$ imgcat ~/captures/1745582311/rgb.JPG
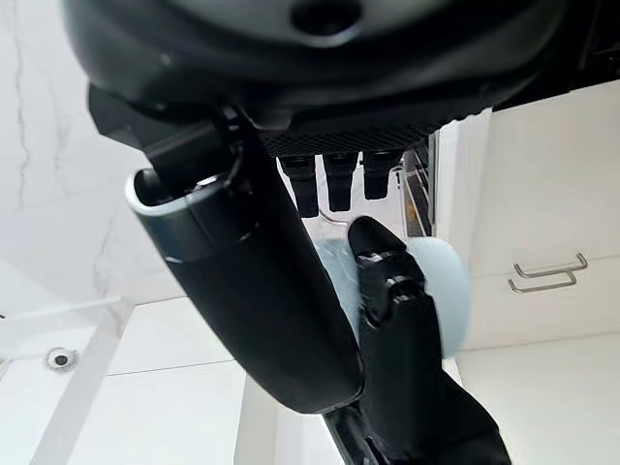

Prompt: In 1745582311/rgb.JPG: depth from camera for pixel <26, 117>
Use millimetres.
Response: 838 millimeters

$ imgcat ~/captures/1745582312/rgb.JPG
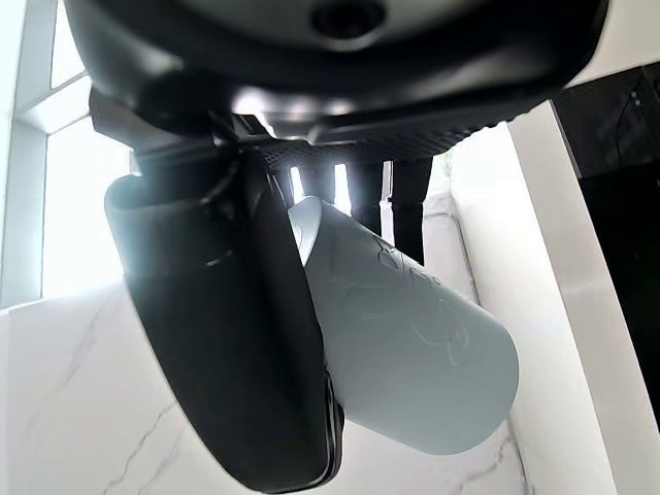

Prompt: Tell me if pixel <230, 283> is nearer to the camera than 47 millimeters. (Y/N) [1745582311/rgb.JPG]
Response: N

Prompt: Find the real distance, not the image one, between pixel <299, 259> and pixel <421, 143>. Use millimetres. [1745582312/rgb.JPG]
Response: 42 millimeters

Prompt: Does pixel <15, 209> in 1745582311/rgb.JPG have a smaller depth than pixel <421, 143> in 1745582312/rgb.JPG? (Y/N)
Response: N

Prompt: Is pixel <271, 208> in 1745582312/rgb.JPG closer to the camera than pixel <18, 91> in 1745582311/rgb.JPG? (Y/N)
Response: Y

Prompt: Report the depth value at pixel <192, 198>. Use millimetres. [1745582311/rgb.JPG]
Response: 63 millimeters

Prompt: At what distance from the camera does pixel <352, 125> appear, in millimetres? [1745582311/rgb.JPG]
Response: 66 millimeters

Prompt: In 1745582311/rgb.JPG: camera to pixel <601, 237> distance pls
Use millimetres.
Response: 518 millimeters

